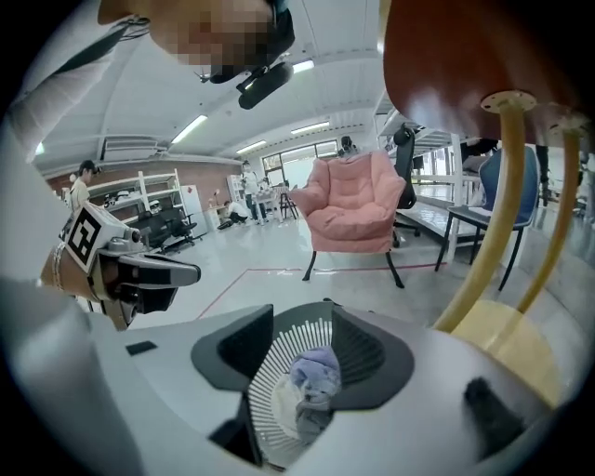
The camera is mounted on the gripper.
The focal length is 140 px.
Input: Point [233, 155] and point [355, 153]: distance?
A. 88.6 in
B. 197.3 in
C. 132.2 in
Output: B. 197.3 in
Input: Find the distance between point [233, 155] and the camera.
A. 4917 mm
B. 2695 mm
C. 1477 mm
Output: A. 4917 mm
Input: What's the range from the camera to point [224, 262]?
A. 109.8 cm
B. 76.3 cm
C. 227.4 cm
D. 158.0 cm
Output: D. 158.0 cm
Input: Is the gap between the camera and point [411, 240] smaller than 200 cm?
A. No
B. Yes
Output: B. Yes
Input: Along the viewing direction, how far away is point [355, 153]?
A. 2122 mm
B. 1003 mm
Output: A. 2122 mm
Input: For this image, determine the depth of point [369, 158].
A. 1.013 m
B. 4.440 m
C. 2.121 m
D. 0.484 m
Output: A. 1.013 m
